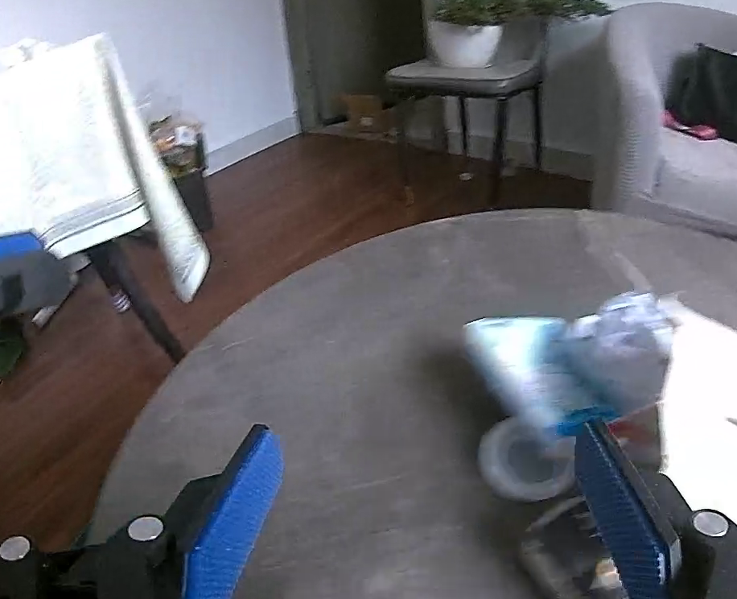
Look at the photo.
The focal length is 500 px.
### Does the camera see the spot at pixel [507, 282] at a greater distance than the spot at pixel [337, 131]? (yes/no)
No

### Does the camera see the spot at pixel [582, 303] at a greater distance than the spot at pixel [254, 80]? (yes/no)
No

### Does the camera see the spot at pixel [351, 138] at a greater distance than the spot at pixel [699, 496]? (yes/no)
Yes

### Please determine how far apart the spot at pixel [507, 282] and the spot at pixel [254, 80] are. Tell me briefly.
It's about 2.20 meters.

### How far into the scene is the spot at pixel [594, 134], counting from the camera? Tell me briefly.
Its depth is about 1.47 meters.

### I want to know how far the spot at pixel [351, 138] is from the spot at pixel [594, 134]. Tell me briefly.
They're about 1.15 meters apart.

